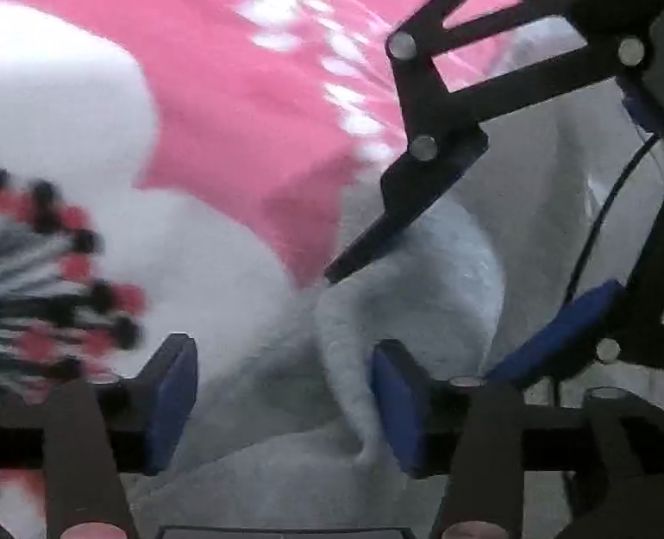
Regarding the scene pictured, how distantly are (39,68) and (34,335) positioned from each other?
98 millimetres

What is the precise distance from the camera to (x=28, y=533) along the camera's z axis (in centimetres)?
14.7

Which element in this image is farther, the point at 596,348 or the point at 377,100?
the point at 377,100

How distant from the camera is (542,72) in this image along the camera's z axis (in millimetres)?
176

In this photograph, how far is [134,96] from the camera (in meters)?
0.221

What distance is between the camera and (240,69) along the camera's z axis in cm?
25.3

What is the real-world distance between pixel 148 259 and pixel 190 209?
25 mm

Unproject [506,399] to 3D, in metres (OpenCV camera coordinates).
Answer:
(0.028, 0.021, 0.099)

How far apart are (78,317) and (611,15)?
0.181 meters

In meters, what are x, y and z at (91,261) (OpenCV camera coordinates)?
(-0.074, -0.001, 0.188)

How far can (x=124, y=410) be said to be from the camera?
10.1cm

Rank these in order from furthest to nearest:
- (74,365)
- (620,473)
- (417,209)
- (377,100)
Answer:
(377,100) > (417,209) > (74,365) > (620,473)

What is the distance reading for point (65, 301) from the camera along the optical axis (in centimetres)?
17.9

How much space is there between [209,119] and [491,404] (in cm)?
17.2

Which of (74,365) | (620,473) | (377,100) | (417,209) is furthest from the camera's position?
(377,100)

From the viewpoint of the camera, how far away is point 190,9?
252 mm

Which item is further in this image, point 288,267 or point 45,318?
point 288,267

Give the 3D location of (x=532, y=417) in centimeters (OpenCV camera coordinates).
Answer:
(3.2, 2.4, 9.6)

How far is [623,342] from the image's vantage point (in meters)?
0.200

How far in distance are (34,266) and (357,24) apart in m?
0.204

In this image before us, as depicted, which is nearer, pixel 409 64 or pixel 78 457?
pixel 78 457

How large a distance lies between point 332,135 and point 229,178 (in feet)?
0.187

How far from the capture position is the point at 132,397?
10.4 centimetres
